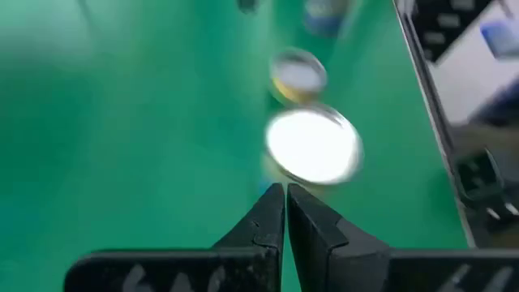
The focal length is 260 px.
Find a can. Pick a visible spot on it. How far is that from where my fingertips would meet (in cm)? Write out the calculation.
Where the fingertips would meet: pixel (286, 194), depth ~ 11.0 cm
Can: pixel (298, 71), depth ~ 31.7 cm
Ahead = object depth - fingertip depth = 31.7 - 11.0 = 20.7 cm
Right of the fingertips ~ 3.4 cm
Down from the fingertips ~ -11.2 cm
Straight-line distance = sqrt(ahead**2 + right**2 + down**2) = sqrt(20.7**2 + 3.4**2 + (-11.2)**2) = 23.8 cm
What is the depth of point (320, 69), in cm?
31.4
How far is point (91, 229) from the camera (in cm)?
23.7
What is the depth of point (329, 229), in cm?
6.6
